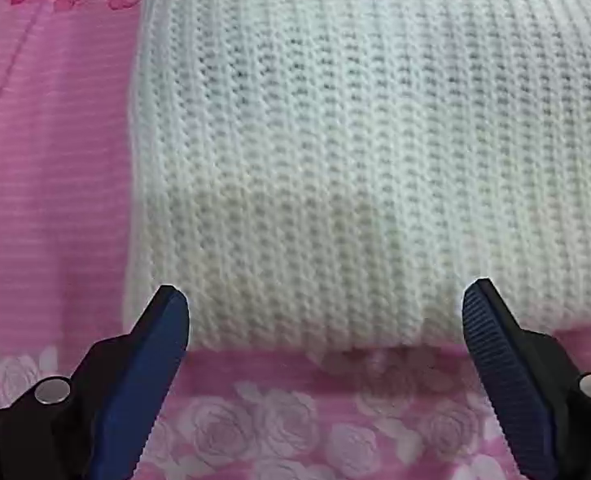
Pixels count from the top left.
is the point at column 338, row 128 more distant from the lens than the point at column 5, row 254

no

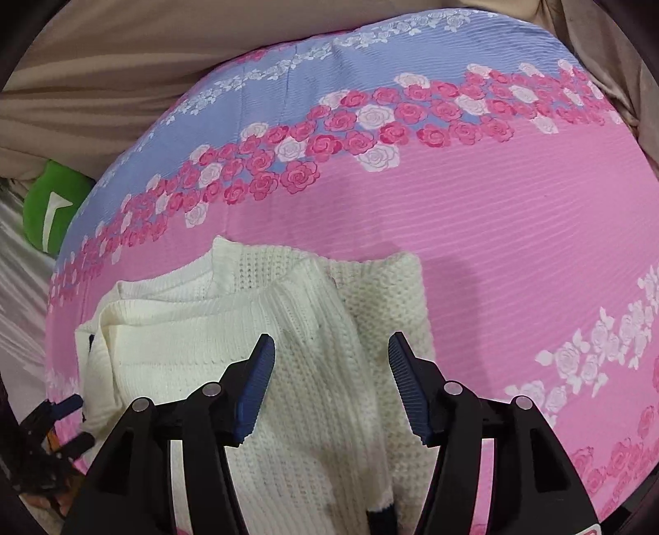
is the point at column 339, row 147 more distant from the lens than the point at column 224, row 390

yes

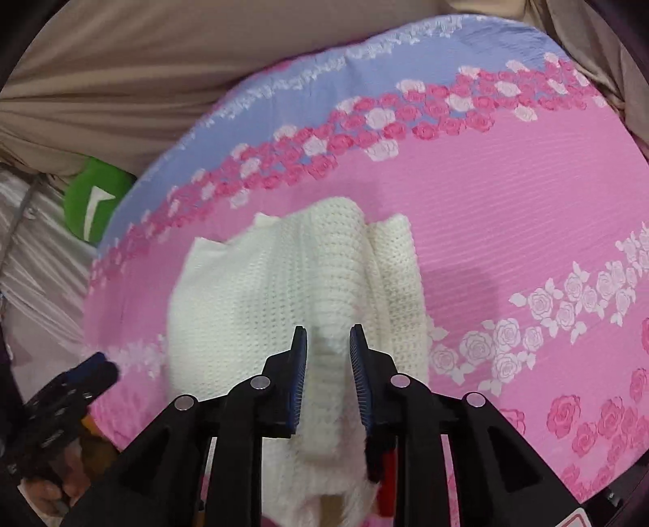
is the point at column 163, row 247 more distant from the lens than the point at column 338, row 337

yes

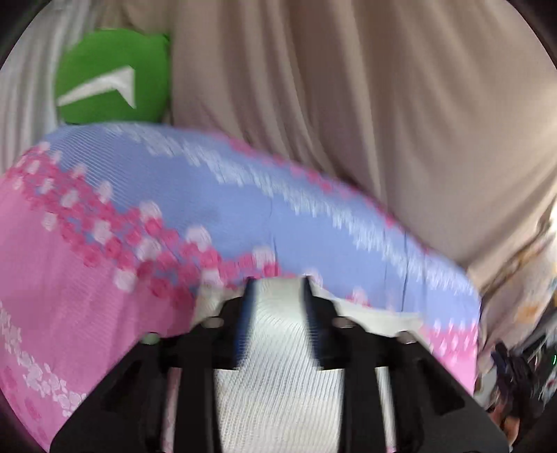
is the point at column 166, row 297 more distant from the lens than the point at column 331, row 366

yes

